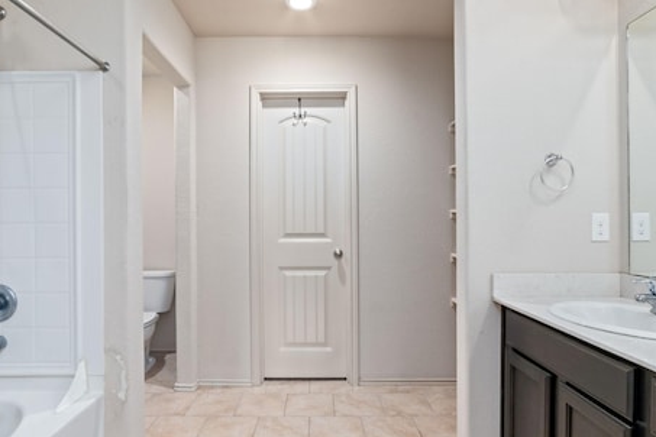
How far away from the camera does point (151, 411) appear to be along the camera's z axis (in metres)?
2.58

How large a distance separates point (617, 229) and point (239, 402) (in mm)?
2328

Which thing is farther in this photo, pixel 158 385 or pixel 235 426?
pixel 158 385

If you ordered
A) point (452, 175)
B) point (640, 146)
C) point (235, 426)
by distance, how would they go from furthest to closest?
point (452, 175)
point (235, 426)
point (640, 146)

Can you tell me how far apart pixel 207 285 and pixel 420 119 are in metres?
1.91

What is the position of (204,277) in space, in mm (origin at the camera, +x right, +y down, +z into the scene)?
(-864, 415, 2980)

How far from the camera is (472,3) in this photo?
6.14 feet

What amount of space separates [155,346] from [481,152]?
3.13 m

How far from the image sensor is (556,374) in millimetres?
1411

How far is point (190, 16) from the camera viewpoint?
272 cm

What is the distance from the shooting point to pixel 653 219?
5.61 feet

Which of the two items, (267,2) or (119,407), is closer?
(119,407)

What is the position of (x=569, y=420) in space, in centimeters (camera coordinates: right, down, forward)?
(79, 66, 134)

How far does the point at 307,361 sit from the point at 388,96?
6.57ft

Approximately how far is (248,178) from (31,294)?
1.48 meters

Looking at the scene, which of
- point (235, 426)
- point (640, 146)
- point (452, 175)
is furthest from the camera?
point (452, 175)

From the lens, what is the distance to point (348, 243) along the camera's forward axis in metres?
3.02

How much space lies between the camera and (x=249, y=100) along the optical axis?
3.00 m

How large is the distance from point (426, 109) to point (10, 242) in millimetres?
2535

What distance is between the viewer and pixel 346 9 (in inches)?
103

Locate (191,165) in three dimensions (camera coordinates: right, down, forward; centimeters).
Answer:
(-94, -36, 294)

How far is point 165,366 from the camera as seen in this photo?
11.2ft

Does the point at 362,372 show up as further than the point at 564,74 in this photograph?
Yes
